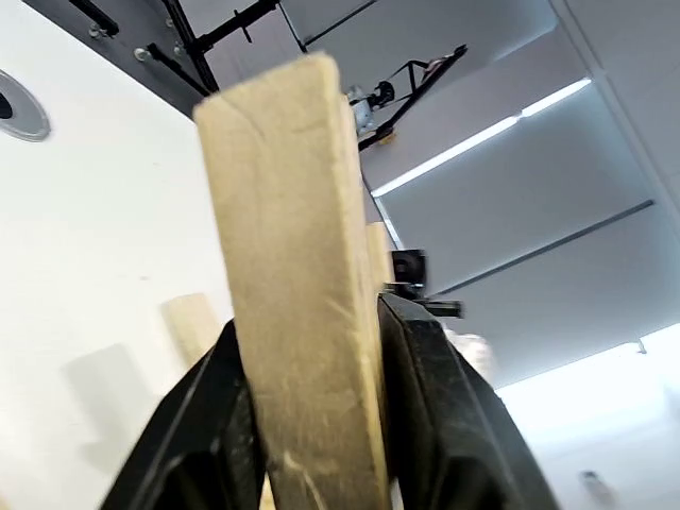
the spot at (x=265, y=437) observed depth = 2.4 inches
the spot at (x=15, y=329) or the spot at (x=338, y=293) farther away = the spot at (x=15, y=329)
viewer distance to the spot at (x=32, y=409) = 6.6 inches
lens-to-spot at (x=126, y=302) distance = 9.9 inches
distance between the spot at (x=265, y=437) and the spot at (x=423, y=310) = 1.7 inches
